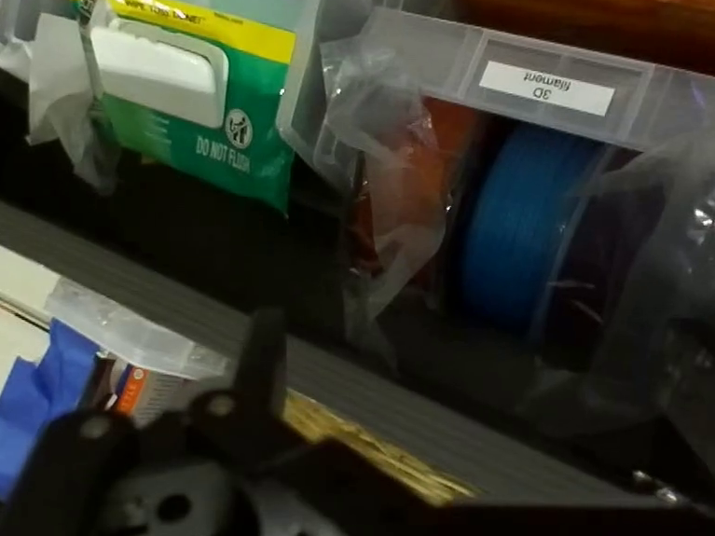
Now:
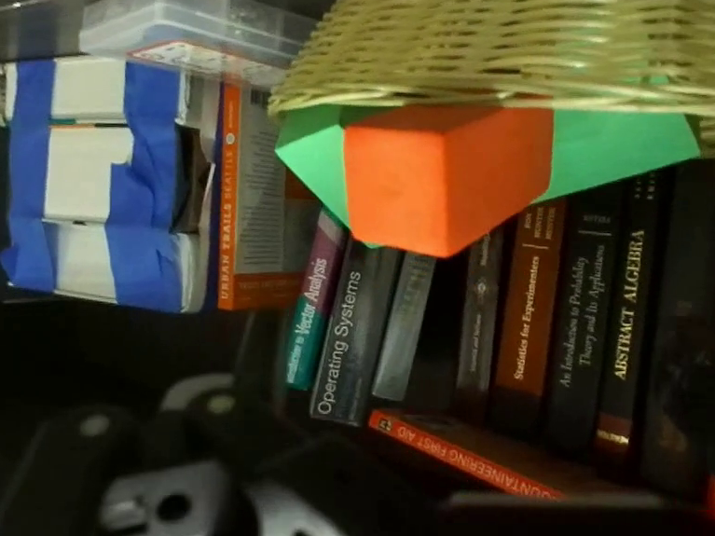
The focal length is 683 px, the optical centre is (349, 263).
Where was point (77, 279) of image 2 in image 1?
out of view
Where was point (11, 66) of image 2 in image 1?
out of view
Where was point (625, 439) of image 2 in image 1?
out of view
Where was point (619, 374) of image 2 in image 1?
out of view
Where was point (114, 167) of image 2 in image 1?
[19, 361]
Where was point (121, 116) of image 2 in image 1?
[44, 320]
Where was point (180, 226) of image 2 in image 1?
hidden
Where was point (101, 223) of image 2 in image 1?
out of view
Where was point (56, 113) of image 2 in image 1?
out of view
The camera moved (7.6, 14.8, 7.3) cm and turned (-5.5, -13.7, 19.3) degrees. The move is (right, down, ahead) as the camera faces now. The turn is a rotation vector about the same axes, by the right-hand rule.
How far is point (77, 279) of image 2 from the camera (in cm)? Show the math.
Match in image 1: out of view, so can't triangulate
Depth by eye ≈ 53.3 cm
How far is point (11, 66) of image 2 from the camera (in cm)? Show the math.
Match in image 1: out of view, so can't triangulate
Depth by eye ≈ 53.7 cm
